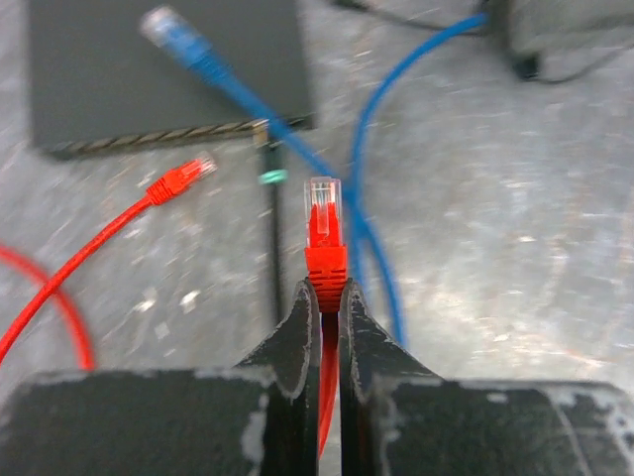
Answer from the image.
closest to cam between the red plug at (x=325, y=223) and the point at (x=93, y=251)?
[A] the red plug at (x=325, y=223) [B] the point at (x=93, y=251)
[A] the red plug at (x=325, y=223)
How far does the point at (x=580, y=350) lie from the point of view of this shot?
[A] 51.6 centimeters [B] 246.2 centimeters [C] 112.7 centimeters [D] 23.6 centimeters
[D] 23.6 centimeters
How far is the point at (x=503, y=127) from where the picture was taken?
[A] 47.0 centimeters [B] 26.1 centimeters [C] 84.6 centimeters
[B] 26.1 centimeters
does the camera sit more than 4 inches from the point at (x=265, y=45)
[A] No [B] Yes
[B] Yes
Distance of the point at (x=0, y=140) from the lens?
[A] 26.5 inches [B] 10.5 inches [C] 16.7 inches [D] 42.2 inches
[B] 10.5 inches
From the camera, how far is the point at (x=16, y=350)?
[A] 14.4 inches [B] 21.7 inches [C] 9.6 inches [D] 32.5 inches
[C] 9.6 inches
